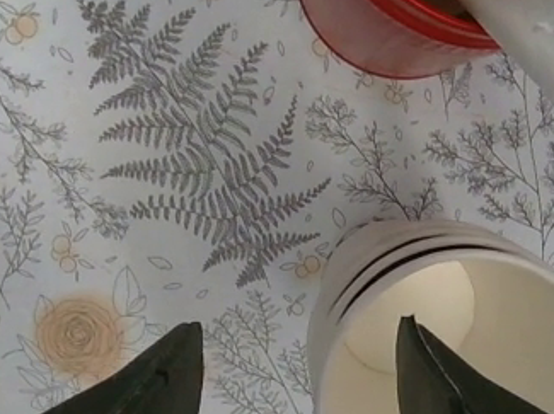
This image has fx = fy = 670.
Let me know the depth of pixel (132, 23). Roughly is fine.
I'd say 0.33 m.
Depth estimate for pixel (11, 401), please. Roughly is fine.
Looks like 0.35 m.
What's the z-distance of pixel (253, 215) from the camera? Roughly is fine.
0.34 m.
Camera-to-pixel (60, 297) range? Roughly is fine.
It's about 0.34 m away.
